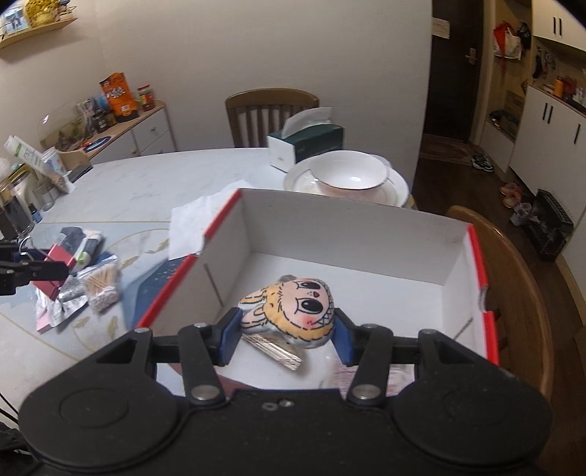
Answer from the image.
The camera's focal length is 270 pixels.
Find out if the point at (278, 322) is farther than 70 mm from the camera
Yes or no?
yes
How far does the point at (243, 191) sit from the point at (329, 201)?
105 mm
Depth estimate for the point at (385, 120), please.
1113 mm
Which is farther from the spot the photo was taken from, the point at (271, 304) or the point at (329, 201)?
the point at (329, 201)
Give me the depth of the point at (142, 47).
944 mm
Measure the straight-line distance from the point at (278, 322) to the point at (199, 60).
1346 mm
When you look at this picture and think about how far things are from the camera, which would you say is nearer, the point at (243, 191) or the point at (199, 60)?
the point at (243, 191)
